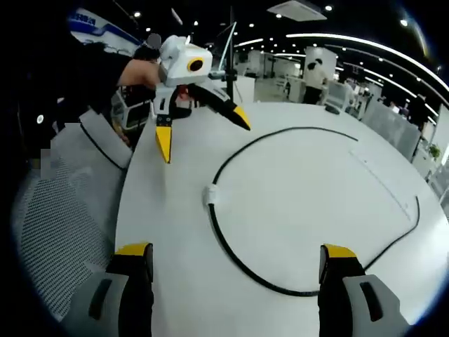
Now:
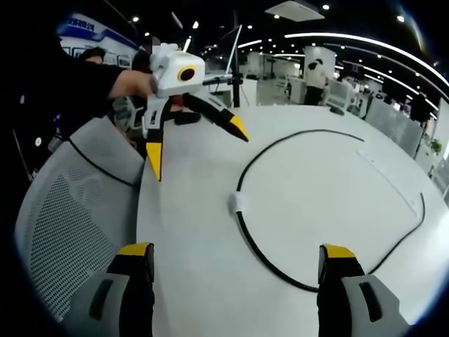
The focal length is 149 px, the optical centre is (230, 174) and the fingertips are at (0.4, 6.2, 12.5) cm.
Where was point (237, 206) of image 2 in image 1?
[209, 198]
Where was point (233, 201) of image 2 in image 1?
[206, 194]
